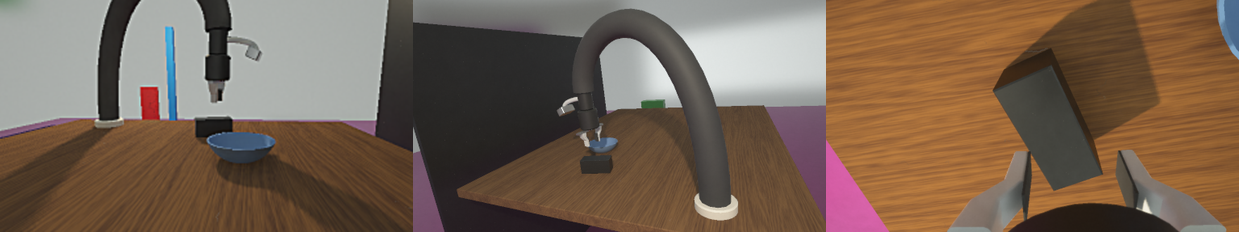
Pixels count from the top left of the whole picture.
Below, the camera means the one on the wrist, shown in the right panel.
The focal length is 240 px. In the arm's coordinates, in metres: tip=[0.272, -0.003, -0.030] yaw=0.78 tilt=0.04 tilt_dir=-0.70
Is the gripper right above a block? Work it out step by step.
Block: at (1048, 120)
Spot straight below the gripper: (1068, 119)
Gap right in the picture ≈ -0.013 m
Gap up in the picture ≈ 0.001 m
Picture right, in the arm's axes = (cos(yaw), sin(yaw)) = (cos(0.78), sin(0.78)) = (0.711, 0.703)
Picture up, in the arm's axes = (-sin(yaw), cos(yaw)) = (-0.703, 0.711)
Move = gap right × picture right + gap up × picture up = -0.013 × (0.711, 0.703) + 0.001 × (-0.703, 0.711) = (-0.010, -0.008) m
New position = tip + move = (0.272, -0.003) + (-0.010, -0.008) = (0.262, -0.011) m
Length of the move = √((-0.010)² + (-0.008)²) = 0.013 m
Lined up (within 0.02 m)? 0.013 < 0.02, so yes
